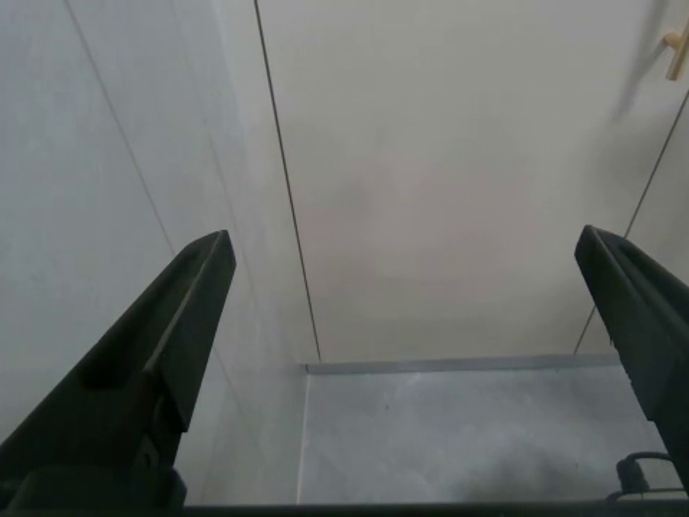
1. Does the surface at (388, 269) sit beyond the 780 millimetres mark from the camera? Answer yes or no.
No
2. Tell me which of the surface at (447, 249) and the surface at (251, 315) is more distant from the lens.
surface at (447, 249)
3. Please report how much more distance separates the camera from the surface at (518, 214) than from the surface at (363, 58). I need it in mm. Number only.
119
